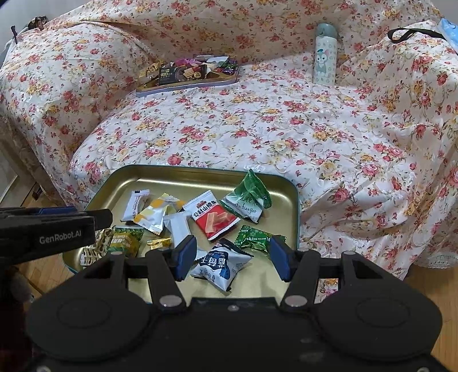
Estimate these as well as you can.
Imagine showing someone this image flipped left-to-right; which object would they see farther left, the pale cartoon bottle located at <325, 54> or the green pouch? Return JSON. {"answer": "the pale cartoon bottle"}
Is the x-value of the green pouch larger than that of the pale cartoon bottle located at <325, 54> in the image? Return JSON. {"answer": "no"}
Suppose a lens blur is added that grows stronger with distance from the camera. Which of the green pouch or the pale cartoon bottle located at <325, 54> would be less blurred? Return JSON. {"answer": "the green pouch"}
